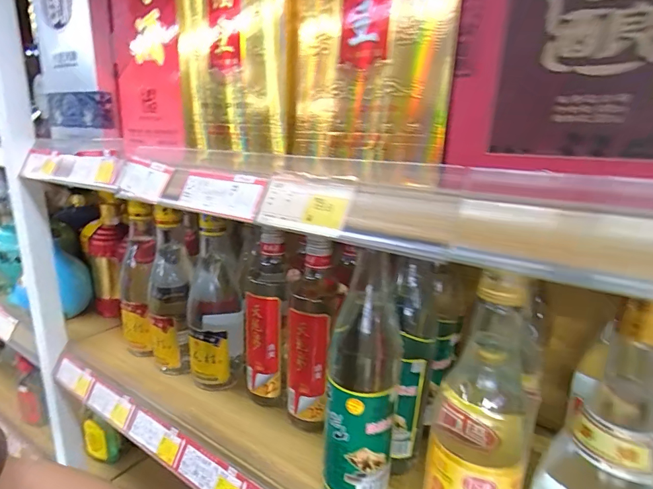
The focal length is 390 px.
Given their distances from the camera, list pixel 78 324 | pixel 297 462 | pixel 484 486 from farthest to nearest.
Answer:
pixel 78 324 > pixel 297 462 > pixel 484 486

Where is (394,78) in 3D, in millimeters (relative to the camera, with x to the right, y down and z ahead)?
(45, -110, 257)

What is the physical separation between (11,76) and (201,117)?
29.3cm

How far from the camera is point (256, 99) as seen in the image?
0.337 m

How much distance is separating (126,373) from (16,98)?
0.385 m

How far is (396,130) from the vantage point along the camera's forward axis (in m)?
0.269

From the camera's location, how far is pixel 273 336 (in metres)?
0.455

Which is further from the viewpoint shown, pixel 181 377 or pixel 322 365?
pixel 181 377

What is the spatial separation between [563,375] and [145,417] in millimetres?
494

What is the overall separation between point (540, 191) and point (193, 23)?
327 mm

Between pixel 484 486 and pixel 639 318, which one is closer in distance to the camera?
pixel 639 318

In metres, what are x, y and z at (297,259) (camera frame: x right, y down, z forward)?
(-0.037, 0.019, 0.490)

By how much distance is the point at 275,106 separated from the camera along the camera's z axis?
334 mm

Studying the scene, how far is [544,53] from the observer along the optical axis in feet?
0.695

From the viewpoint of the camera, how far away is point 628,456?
8.65 inches

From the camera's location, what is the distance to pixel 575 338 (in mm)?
431

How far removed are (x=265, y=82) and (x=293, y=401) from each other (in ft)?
1.118

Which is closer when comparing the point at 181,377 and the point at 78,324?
the point at 181,377

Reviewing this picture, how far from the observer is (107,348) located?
0.622m

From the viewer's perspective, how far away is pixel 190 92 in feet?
1.224

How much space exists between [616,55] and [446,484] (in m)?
0.278

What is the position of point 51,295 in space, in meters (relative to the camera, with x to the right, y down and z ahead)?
(-0.399, 0.073, 0.560)

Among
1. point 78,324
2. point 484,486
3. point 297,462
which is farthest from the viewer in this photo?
point 78,324
